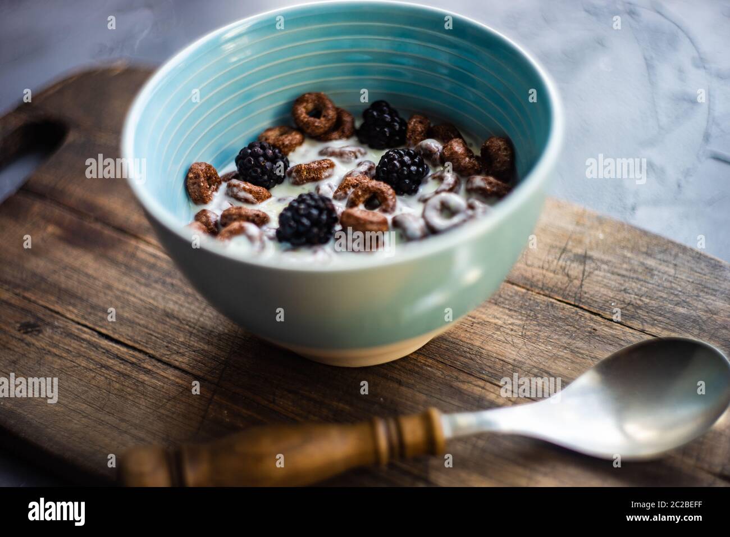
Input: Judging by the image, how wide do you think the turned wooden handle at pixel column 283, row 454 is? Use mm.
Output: 17 mm
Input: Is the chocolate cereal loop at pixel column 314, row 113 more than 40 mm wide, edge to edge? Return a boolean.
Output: False
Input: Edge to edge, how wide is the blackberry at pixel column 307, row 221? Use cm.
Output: 2.1 cm
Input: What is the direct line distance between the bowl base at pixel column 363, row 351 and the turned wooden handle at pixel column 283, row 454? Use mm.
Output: 43 mm
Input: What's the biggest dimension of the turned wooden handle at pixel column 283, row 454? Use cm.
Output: 9.6 cm
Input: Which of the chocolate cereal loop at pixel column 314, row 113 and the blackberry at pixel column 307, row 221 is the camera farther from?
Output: The chocolate cereal loop
